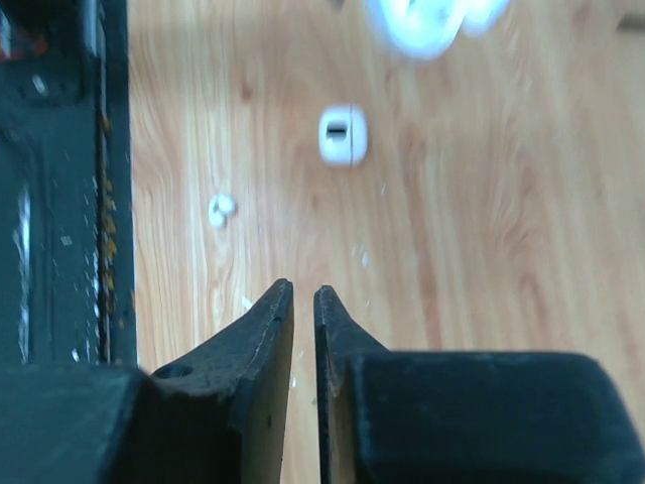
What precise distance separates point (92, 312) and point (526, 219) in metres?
0.41

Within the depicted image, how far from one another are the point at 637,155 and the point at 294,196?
0.33 m

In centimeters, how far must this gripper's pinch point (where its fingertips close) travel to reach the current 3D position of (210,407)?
10.2

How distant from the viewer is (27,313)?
0.39 meters

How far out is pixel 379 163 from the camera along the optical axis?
0.41m

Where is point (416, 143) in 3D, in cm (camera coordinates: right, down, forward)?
(9.1, -9.5, 41.7)

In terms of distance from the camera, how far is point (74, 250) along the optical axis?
398 mm

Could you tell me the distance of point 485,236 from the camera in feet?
1.32

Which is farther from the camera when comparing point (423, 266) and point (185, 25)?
point (185, 25)

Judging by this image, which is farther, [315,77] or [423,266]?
[315,77]

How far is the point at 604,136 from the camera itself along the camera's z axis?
42.0 cm

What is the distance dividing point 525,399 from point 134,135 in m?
0.45

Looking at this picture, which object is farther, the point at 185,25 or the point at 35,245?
the point at 185,25

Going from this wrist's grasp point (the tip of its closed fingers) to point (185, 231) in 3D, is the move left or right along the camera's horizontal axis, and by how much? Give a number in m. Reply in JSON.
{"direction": "left", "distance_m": 0.120}

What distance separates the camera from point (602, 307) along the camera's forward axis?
0.39 metres

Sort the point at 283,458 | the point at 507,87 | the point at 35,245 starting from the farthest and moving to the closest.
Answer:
the point at 507,87, the point at 35,245, the point at 283,458

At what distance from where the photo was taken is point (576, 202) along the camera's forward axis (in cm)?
40.9

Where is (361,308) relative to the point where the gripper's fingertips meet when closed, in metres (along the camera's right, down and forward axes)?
(0.042, 0.043, 0.243)

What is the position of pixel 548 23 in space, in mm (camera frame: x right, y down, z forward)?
(232, -223, 438)

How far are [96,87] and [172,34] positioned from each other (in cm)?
9.2

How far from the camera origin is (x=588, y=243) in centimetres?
40.3

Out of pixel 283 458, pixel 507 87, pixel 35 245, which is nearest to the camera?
pixel 283 458

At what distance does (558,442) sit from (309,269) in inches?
14.50

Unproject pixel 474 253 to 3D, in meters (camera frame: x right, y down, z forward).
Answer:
(0.141, 0.011, 0.401)

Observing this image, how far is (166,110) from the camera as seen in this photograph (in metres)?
0.42

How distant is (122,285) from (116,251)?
33mm

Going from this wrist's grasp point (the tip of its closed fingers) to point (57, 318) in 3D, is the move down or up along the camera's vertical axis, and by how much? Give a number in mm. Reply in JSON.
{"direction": "down", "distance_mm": 52}
